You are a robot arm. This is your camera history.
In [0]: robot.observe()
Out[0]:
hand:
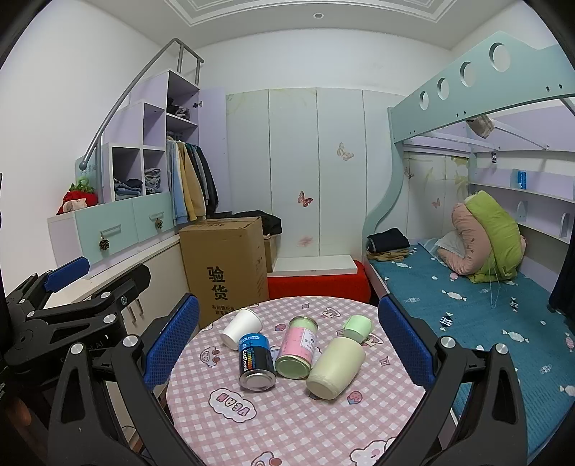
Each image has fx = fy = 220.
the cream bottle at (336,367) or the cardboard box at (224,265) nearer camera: cream bottle
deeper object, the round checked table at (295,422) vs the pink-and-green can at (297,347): pink-and-green can
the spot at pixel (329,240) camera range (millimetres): 1864
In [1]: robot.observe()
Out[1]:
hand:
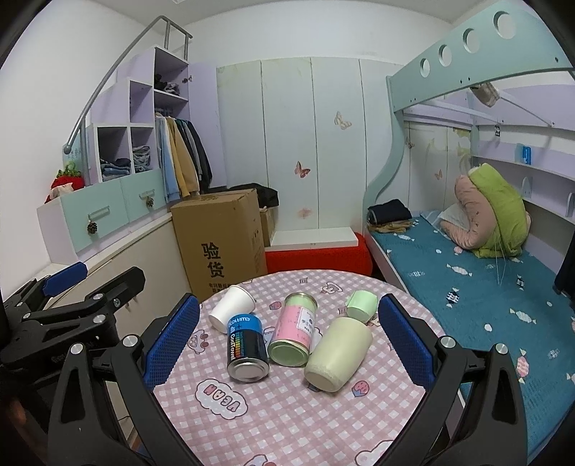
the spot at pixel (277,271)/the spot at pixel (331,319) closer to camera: spot at pixel (331,319)
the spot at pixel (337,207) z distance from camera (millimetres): 1777
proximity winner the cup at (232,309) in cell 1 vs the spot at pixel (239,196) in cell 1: cup at (232,309) in cell 1
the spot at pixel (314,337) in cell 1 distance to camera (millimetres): 382
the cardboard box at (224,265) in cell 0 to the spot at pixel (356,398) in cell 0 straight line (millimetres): 1029
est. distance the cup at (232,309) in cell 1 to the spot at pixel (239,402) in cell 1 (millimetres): 193
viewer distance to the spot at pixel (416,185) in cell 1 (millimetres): 1631
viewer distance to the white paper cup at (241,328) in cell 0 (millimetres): 455
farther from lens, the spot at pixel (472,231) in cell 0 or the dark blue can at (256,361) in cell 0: spot at pixel (472,231) in cell 0
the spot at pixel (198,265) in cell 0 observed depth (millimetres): 1219
